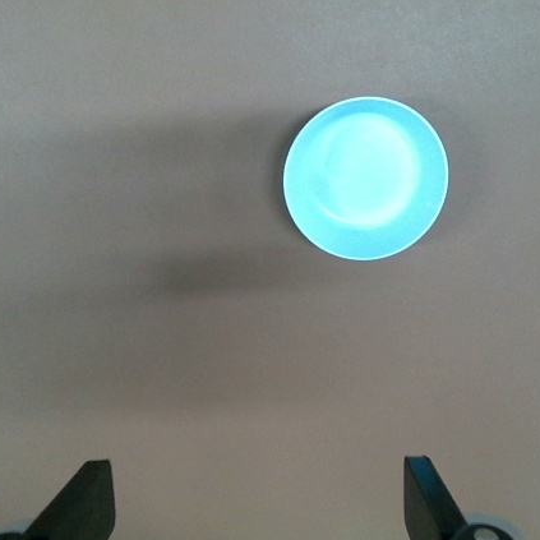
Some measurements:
The forward distance from the fingertips along the tool axis to the blue bowl at pixel (367, 164) is 25.1 centimeters.
Laterally, the blue bowl at pixel (367, 164) lies away from the gripper tips by 7.4 centimeters to the right.
The up/down offset of the blue bowl at pixel (367, 164) from the tool axis, in the gripper's frame, is 13.1 centimeters up.
